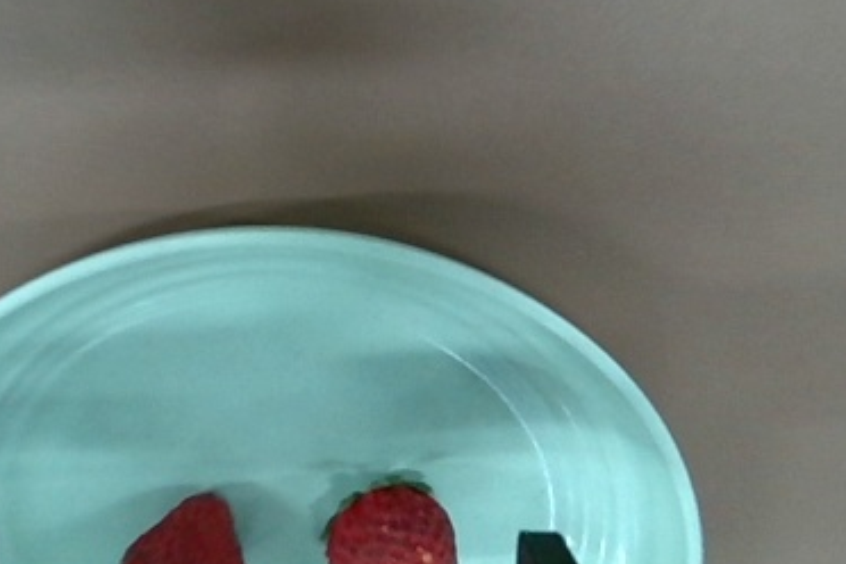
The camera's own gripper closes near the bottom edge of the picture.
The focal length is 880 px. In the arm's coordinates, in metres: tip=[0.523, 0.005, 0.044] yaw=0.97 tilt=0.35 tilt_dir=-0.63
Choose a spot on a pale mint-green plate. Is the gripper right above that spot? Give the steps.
Pale mint-green plate: pixel (274, 367)
Spot straight below the gripper: (270, 397)
Gap right in the image ≈ 0.002 m
Gap up in the image ≈ 0.008 m
Image right, in the arm's axes = (cos(yaw), sin(yaw)) = (cos(0.97), sin(0.97)) = (0.565, 0.825)
Image up, in the arm's axes = (-sin(yaw), cos(yaw)) = (-0.825, 0.565)
Move = gap right × image right + gap up × image up = 0.002 × (0.565, 0.825) + 0.008 × (-0.825, 0.565) = (-0.005, 0.006) m
New position = tip + move = (0.523, 0.005) + (-0.005, 0.006) = (0.518, 0.011) m
Distance to move = √((-0.005)² + 0.006²) = 0.008 m
Lined up (within 0.02 m)? 0.008 < 0.02, so yes
